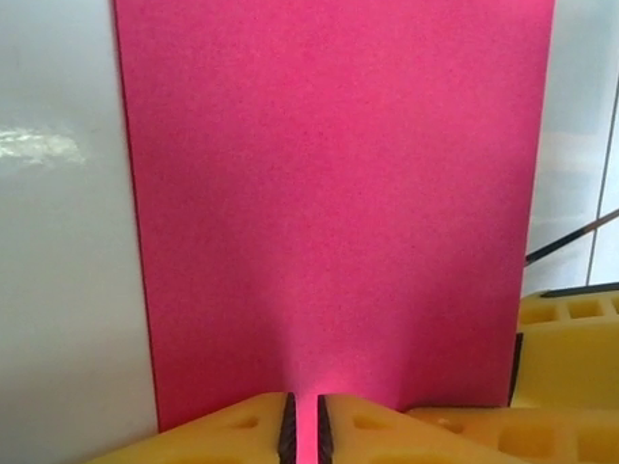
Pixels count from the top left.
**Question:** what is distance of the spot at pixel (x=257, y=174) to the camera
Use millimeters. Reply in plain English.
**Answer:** In camera coordinates, the spot at pixel (x=257, y=174) has a depth of 83mm.

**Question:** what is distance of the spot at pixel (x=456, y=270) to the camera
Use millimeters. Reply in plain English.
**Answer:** In camera coordinates, the spot at pixel (x=456, y=270) has a depth of 119mm.

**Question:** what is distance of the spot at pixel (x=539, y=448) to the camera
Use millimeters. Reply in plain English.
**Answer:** In camera coordinates, the spot at pixel (x=539, y=448) has a depth of 101mm.

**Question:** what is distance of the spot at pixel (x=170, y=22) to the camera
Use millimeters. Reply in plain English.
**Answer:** In camera coordinates, the spot at pixel (x=170, y=22) has a depth of 67mm.

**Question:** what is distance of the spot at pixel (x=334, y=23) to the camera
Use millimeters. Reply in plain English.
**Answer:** In camera coordinates, the spot at pixel (x=334, y=23) has a depth of 87mm.

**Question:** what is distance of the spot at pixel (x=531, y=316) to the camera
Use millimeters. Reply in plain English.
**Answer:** In camera coordinates, the spot at pixel (x=531, y=316) has a depth of 149mm.

